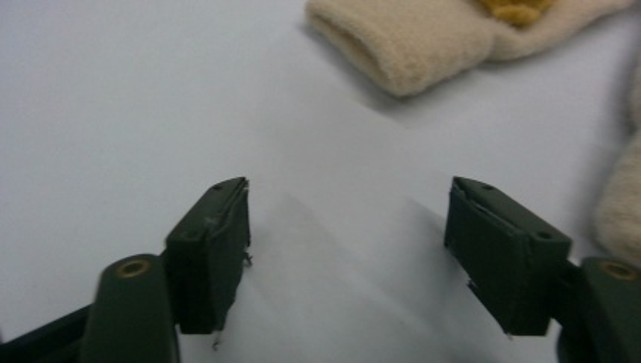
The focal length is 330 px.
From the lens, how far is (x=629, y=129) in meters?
0.132

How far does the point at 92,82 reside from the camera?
0.480 ft

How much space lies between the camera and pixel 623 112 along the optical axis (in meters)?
0.136

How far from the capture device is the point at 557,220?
4.44 inches

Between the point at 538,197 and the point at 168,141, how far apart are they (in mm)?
141

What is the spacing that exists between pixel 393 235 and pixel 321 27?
0.100 m

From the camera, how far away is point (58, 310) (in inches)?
3.89

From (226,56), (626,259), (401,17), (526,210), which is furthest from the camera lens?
(226,56)

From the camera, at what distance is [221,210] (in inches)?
2.92

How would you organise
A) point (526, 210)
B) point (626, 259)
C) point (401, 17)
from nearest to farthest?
1. point (526, 210)
2. point (626, 259)
3. point (401, 17)

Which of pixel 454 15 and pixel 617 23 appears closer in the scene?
pixel 454 15

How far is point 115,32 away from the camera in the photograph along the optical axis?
163 millimetres

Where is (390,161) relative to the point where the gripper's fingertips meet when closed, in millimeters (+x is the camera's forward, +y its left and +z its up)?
(12, -18, 14)

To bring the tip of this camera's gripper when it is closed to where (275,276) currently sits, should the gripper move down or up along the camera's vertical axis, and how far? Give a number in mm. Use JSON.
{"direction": "down", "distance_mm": 23}

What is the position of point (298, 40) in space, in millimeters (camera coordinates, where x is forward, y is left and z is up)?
(158, 10, 68)

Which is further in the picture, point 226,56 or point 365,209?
point 226,56

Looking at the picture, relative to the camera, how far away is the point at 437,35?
0.127 meters

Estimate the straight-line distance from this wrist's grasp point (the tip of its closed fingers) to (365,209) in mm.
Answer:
8

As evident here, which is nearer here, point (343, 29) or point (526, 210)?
point (526, 210)

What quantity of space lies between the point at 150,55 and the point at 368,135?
111 mm

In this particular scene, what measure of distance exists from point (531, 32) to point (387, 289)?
0.412ft

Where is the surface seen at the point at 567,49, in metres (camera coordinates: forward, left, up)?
(0.155, -0.118, 0.063)

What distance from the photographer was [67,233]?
11.1 centimetres

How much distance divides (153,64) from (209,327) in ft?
0.431

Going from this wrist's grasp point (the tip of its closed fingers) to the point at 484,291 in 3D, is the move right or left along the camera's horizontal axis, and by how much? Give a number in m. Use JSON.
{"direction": "right", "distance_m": 0.029}

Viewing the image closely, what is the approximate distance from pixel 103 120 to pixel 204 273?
0.352ft

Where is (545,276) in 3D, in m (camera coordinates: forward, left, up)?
(0.063, -0.044, -0.018)
